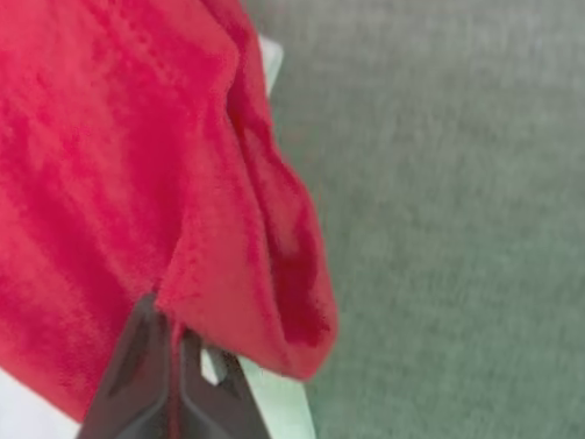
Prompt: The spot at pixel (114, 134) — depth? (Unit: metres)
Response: 0.11 metres.

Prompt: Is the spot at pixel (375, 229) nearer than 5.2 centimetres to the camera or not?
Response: no

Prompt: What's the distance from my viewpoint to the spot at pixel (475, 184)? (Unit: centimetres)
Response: Estimated at 11 centimetres.

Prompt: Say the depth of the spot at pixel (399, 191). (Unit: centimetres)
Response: About 11 centimetres.

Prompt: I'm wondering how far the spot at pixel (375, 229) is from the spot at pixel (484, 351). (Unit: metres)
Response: The distance is about 0.03 metres.

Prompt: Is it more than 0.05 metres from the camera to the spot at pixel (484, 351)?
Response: yes

